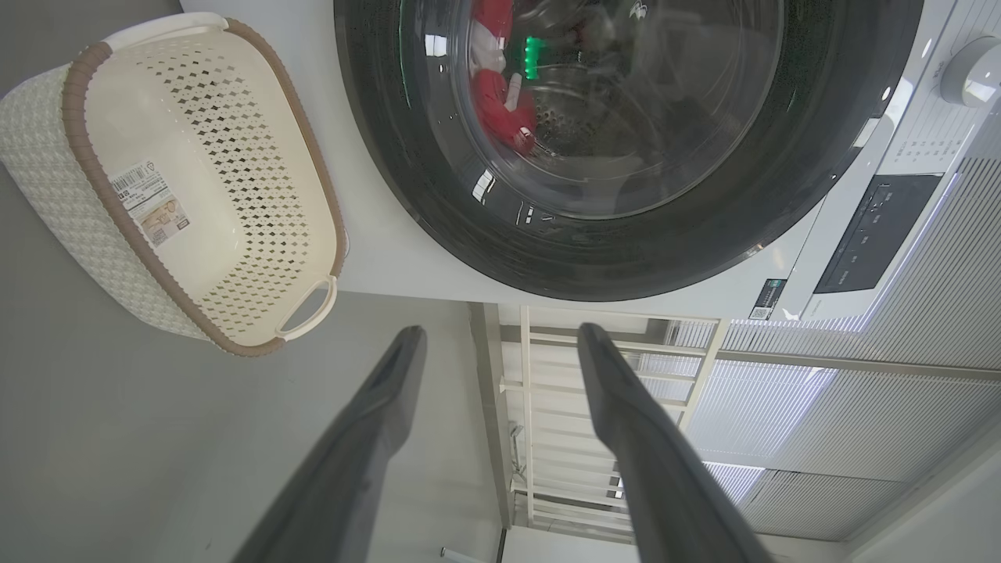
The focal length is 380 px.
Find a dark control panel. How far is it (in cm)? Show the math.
Position in the image: (877, 231)
Edge pixels: (839, 292), (909, 174)
Size in pixels = √((909 − 839)² + (292 − 174)²) = 137 px
Real size ≈ 14.7 cm
Depth = focal length × real size ÷ size in pixels = 380 × 14.7 ÷ 137 = 40.8 cm
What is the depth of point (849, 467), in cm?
197.9
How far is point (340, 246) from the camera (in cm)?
51.4
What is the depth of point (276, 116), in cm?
42.3
